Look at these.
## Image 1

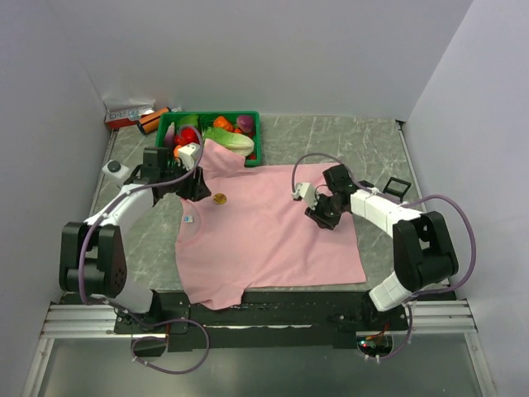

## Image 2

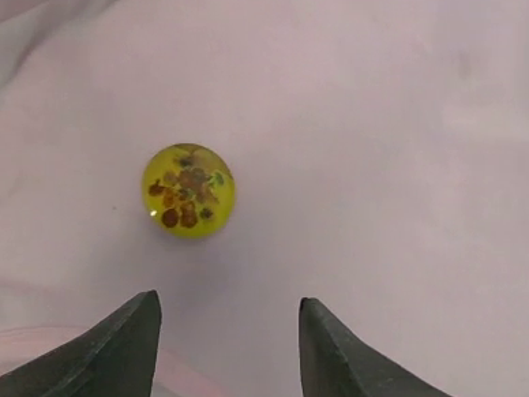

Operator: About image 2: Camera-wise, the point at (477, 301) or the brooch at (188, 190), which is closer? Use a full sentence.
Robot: Between the point at (477, 301) and the brooch at (188, 190), the lens is nearest to the brooch at (188, 190).
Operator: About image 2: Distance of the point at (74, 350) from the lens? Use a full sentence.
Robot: The z-distance from the camera to the point at (74, 350) is 0.097 m.
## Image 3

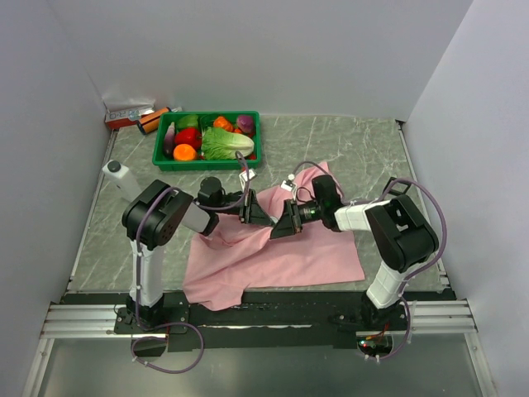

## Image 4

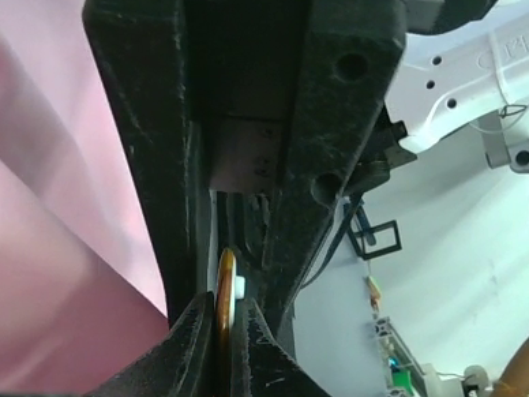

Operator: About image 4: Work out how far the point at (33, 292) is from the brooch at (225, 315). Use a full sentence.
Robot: Between the point at (33, 292) and the brooch at (225, 315), the distance is 0.077 m.
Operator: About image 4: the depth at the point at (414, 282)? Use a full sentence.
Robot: The estimated depth of the point at (414, 282) from the camera is 1.476 m.
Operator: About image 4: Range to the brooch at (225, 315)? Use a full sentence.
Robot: The picture puts the brooch at (225, 315) at a depth of 0.122 m.
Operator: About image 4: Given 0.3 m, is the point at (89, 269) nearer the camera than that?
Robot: Yes.
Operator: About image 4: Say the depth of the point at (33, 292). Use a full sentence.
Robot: The camera sees the point at (33, 292) at a depth of 0.165 m.
